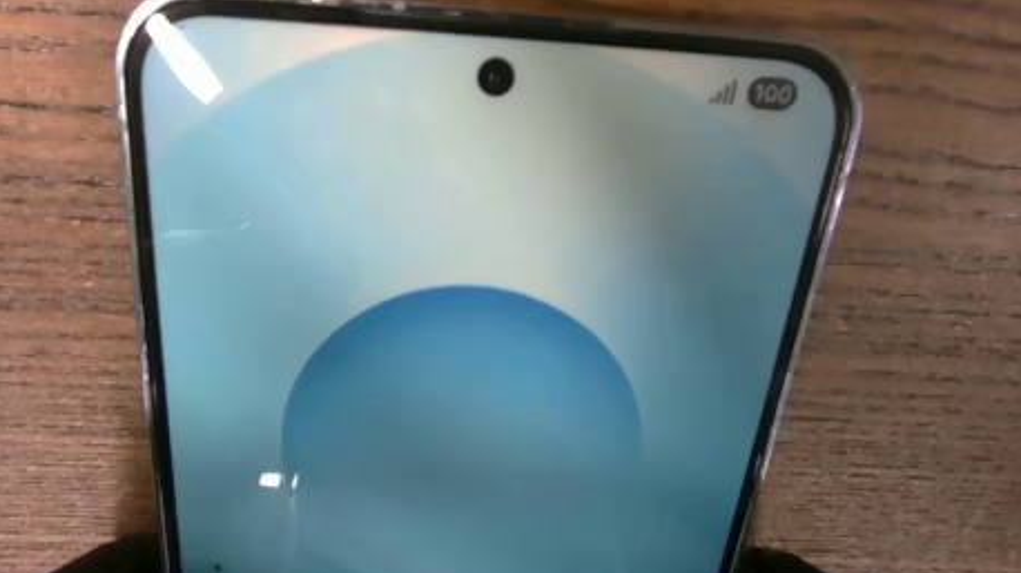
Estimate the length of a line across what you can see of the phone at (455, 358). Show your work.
Actual size ≈ 7.6 cm
Opposite edges: (146, 358), (792, 358)
Size in pixels = 792 - 146 = 646 px
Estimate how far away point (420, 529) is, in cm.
9.0
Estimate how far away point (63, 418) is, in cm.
8.9
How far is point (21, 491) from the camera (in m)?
0.09
